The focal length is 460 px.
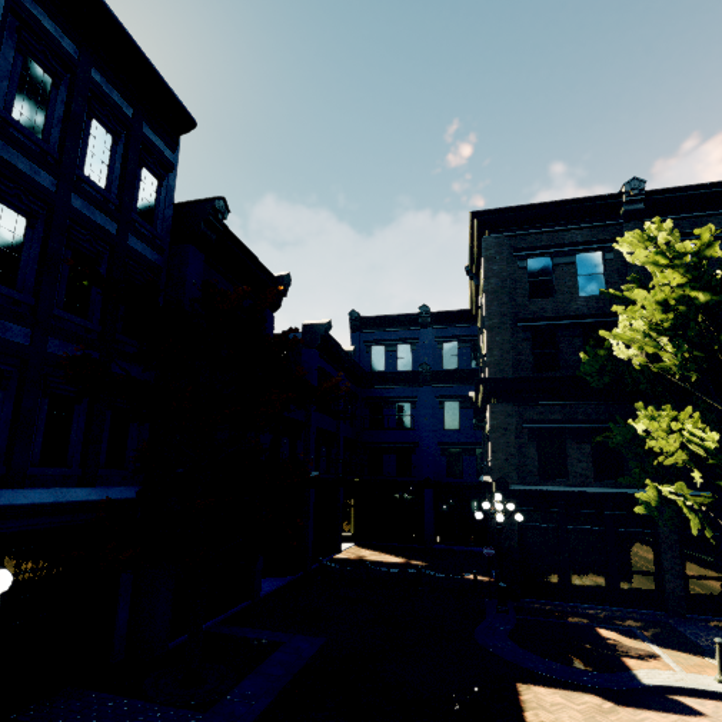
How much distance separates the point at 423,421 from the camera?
29.7 meters

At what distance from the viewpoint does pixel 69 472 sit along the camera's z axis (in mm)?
8494

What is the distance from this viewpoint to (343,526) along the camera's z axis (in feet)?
91.1

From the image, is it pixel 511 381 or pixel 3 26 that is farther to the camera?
pixel 511 381

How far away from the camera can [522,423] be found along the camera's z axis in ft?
57.6

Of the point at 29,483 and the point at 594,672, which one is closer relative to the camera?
the point at 29,483

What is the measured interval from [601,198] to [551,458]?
10.2m

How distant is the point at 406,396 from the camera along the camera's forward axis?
3033 cm

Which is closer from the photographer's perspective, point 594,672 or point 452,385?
point 594,672

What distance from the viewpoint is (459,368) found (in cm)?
3027

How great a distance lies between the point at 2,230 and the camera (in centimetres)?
759

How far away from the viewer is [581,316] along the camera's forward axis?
18041mm

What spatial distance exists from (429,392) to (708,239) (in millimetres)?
19485

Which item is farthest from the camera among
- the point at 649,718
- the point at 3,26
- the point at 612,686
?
the point at 612,686

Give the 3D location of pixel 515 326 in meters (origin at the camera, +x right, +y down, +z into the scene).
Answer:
(6.08, -1.31, 18.70)

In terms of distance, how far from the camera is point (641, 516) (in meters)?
16.2

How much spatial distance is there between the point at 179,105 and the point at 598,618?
1922cm

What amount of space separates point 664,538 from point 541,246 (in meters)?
11.4

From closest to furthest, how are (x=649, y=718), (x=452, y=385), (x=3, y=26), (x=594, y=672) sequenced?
(x=3, y=26) → (x=649, y=718) → (x=594, y=672) → (x=452, y=385)

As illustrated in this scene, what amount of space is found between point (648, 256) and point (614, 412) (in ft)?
22.1

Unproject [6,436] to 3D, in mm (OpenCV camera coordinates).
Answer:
(-6069, 1306, 7396)

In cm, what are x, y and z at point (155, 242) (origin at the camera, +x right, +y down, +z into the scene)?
(-517, -295, 1129)

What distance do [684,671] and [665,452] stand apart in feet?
16.6
